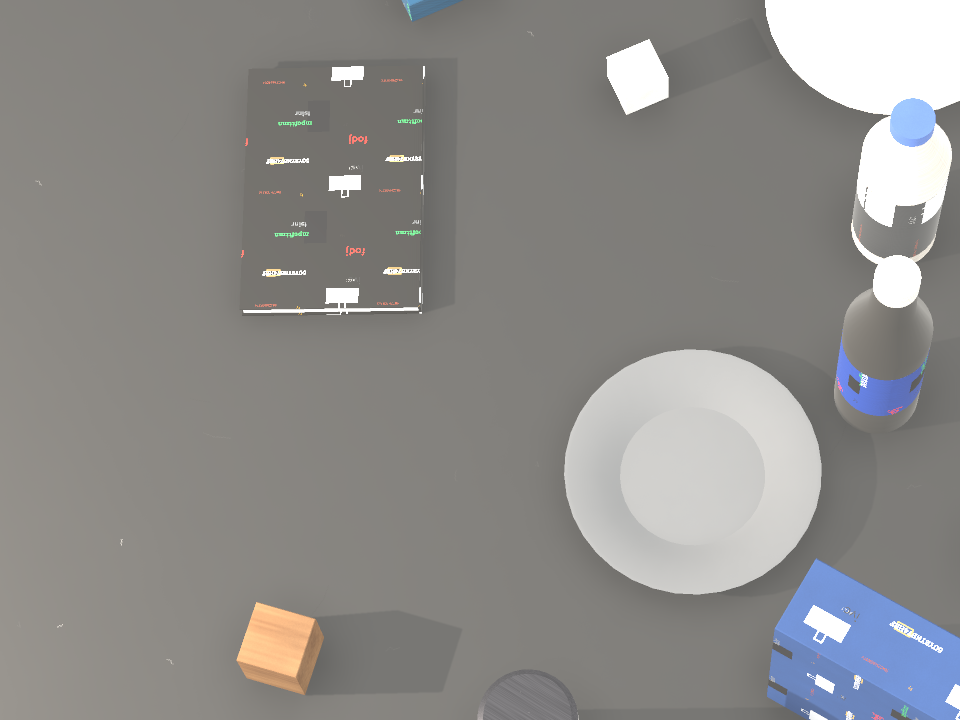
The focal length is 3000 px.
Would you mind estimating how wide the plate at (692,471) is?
0.6 ft.
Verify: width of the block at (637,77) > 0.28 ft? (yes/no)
No.
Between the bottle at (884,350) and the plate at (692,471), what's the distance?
0.7 ft.
